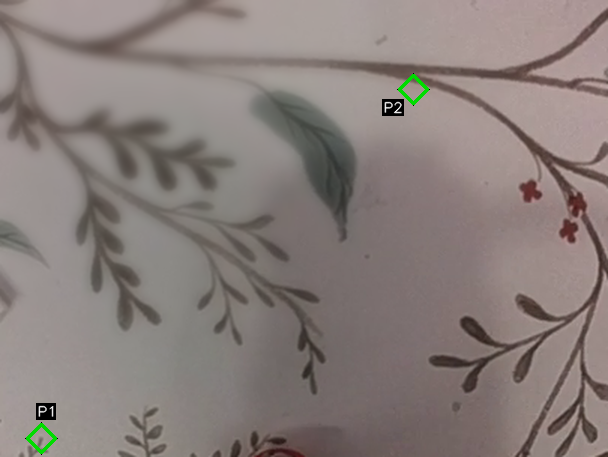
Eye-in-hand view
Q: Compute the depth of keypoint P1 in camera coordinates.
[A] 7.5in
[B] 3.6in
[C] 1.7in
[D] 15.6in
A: [B] 3.6in
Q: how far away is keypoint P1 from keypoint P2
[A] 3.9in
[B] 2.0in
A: [A] 3.9in
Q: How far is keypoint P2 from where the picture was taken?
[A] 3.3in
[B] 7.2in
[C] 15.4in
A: [A] 3.3in
